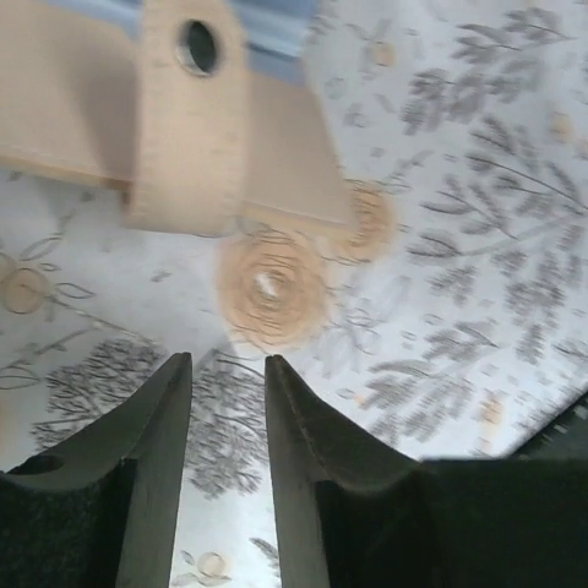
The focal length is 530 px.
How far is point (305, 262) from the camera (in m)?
0.181
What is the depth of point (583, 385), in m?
0.238
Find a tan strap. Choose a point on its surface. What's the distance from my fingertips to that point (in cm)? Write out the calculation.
Where the fingertips would meet: pixel (228, 366), depth ≈ 14.9 cm
Tan strap: pixel (192, 109), depth ≈ 9.4 cm
Forward = object depth − fingertip depth = 9.4 − 14.9 = -5.5 cm
Right of the fingertips ≈ -0.6 cm
Down from the fingertips ≈ -5.3 cm
Distance = √(forward² + right² + down²) = √((-5.5)² + (-0.6)² + (-5.3)²) = 7.7 cm
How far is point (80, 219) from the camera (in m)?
0.151
